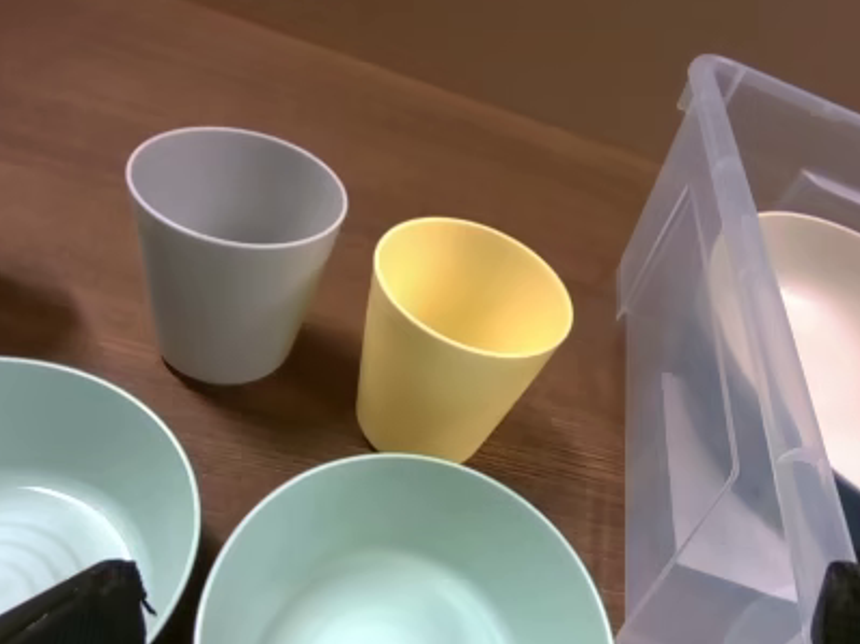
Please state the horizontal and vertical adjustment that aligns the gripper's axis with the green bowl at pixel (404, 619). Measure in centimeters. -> left 2.7, down 11.9
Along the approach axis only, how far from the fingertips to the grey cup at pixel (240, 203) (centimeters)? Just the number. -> 22.0
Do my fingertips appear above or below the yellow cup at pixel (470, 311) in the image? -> below
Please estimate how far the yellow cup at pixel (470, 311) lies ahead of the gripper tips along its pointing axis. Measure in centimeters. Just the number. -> 20.7
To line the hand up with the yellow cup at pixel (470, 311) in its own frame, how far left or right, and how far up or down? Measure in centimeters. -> left 0.6, down 4.6
